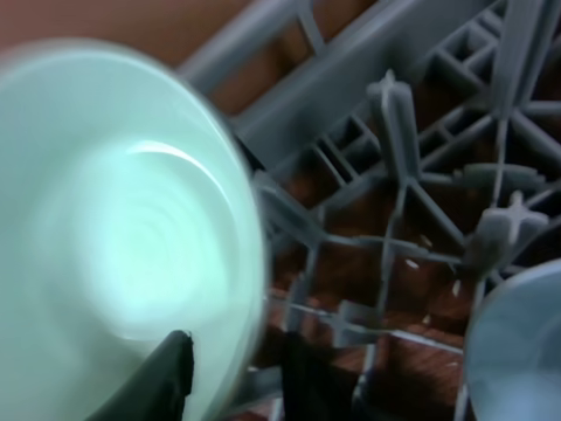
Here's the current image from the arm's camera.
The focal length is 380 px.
- finger-to-light blue plate at (548, 339) gap: 8 cm
